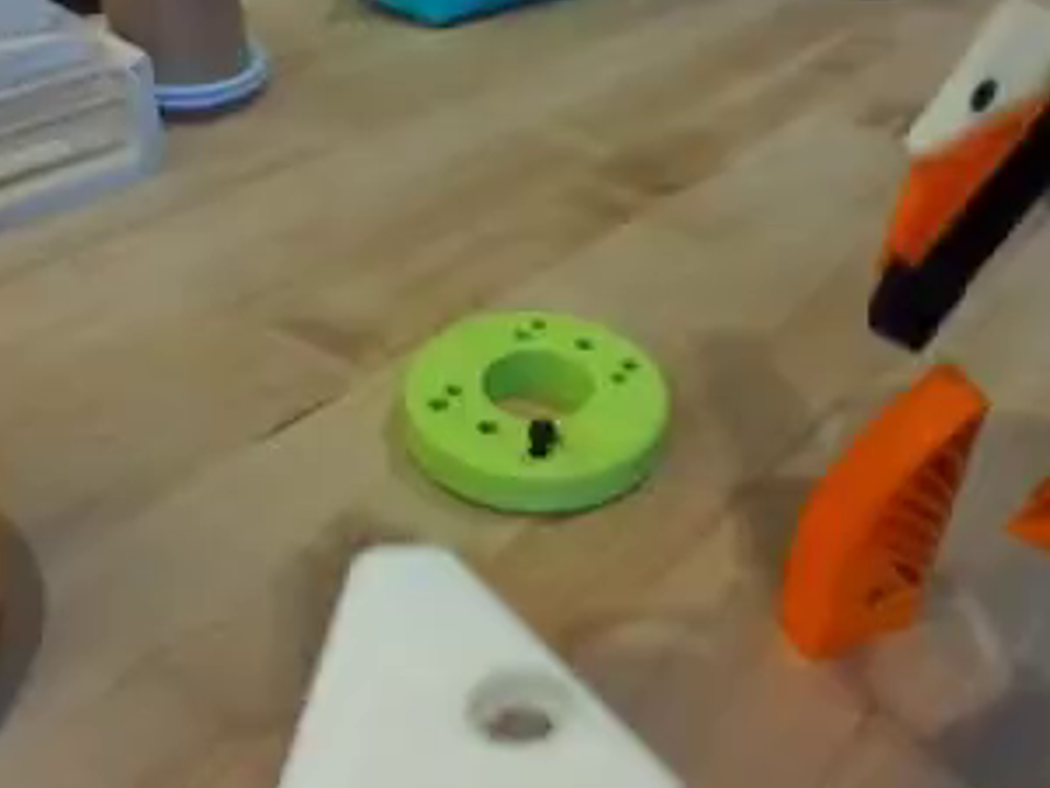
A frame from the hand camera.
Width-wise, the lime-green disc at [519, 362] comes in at 8.6 centimetres.
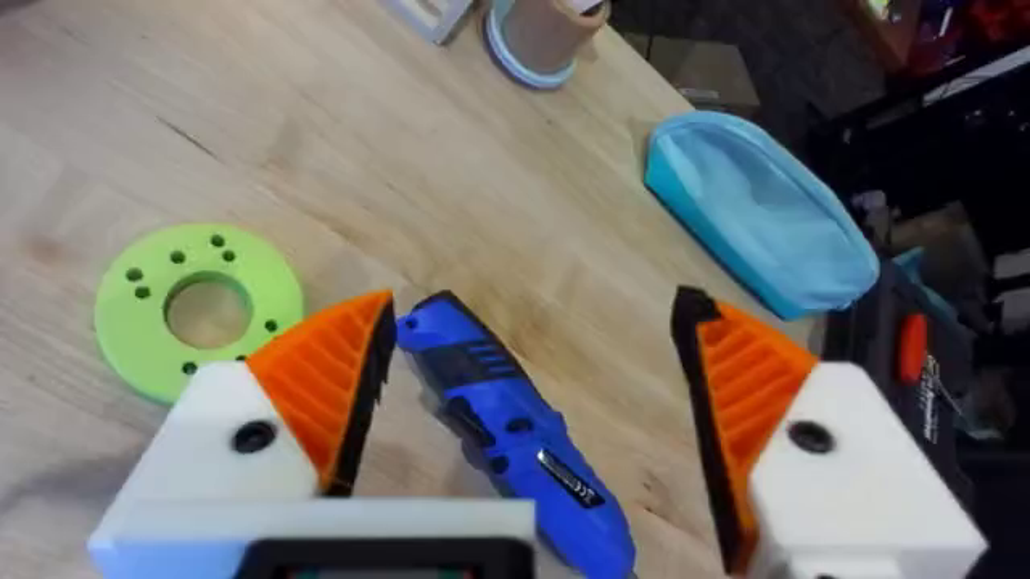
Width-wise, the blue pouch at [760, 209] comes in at 9.8 centimetres.
